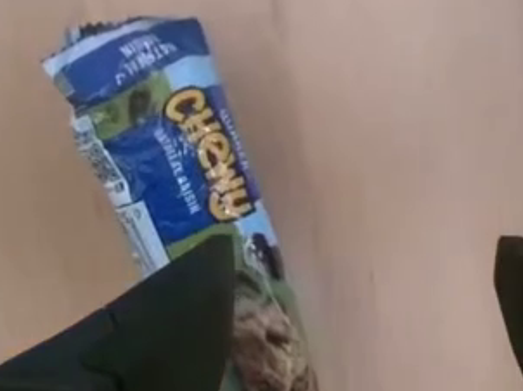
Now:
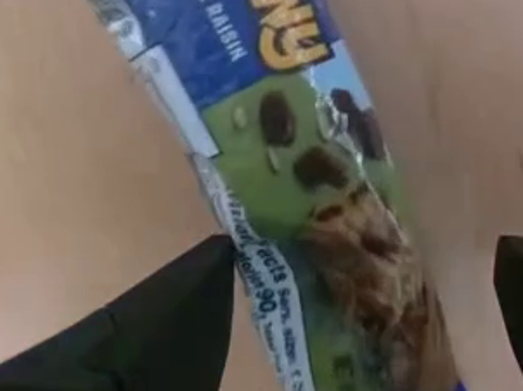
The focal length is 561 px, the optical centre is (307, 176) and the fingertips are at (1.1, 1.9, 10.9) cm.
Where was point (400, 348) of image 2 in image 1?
out of view
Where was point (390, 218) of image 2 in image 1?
[285, 319]
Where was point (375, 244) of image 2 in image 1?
[275, 337]
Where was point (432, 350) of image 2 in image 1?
out of view
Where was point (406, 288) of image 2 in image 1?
[294, 367]
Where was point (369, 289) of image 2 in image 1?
[268, 370]
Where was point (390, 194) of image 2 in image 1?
[286, 303]
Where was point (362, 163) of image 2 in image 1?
[269, 282]
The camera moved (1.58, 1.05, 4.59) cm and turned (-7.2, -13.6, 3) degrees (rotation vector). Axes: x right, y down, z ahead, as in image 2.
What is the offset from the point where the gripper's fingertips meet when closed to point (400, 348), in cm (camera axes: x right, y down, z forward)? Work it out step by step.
Same point in image 1: out of view, so can't triangulate
Estimated depth ≈ 9.9 cm
Right of the camera = (x − centre x) × depth / focal length = (400 − 307) × 9.9 / 561 = 1.6 cm
Down from the camera = (y − centre y) × depth / focal length = (348 − 176) × 9.9 / 561 = 3.0 cm
Offset = (right, down, depth) − fingertips = (1.6, 3.0, 9.9) − (1.1, 1.9, 10.9) = (0.5, 1.1, -1.0) cm
If I closed now, would that point be between the fingertips? yes
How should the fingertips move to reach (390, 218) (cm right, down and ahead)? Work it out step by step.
Same point in image 1: (285, 319)
Lens distortion: small
With the camera's turn undone = (285, 319) rotated by (7.2, 13.6, -3) degrees = (424, 245)
Parallax in x = 424 − 390 = 34 px
Pixels from centre = 424 − 307 = 117 px
Depth = (focal length × move right − pixels from centre × move ahead) / parallax = (561 × 1.58 − 117 × 4.59) / 34 = (886.38 − 537.03) / 34 = 349.35 / 34 = 10.3 cm
Right of the camera = (x − centre x) × depth / focal length = (390 − 307) × 10.3 / 561 = 1.5 cm
Down from the camera = (y − centre y) × depth / focal length = (218 − 176) × 10.3 / 561 = 0.8 cm
Offset = (right, down, depth) − fingertips = (1.5, 0.8, 10.3) − (1.1, 1.9, 10.9) = (0.4, -1.1, -0.6) cm
If I closed now, would that point be between the fingertips? maybe
